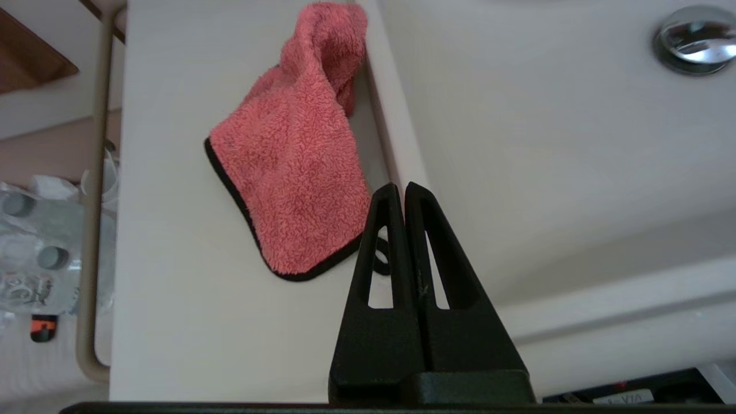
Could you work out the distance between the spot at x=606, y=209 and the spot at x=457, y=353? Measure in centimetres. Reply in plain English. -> The direct distance between the spot at x=606, y=209 and the spot at x=457, y=353 works out to 27.1 cm.
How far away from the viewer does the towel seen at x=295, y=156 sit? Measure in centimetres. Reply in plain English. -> The camera is separated from the towel seen at x=295, y=156 by 21.2 cm.
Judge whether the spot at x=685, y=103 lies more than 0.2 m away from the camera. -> yes
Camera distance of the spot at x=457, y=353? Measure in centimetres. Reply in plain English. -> The camera is separated from the spot at x=457, y=353 by 7.3 cm.
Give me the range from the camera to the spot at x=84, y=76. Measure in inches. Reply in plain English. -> In this image, the depth of the spot at x=84, y=76 is roughly 21.4 in.
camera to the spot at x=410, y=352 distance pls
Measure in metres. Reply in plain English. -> The distance between the lens and the spot at x=410, y=352 is 0.075 m.
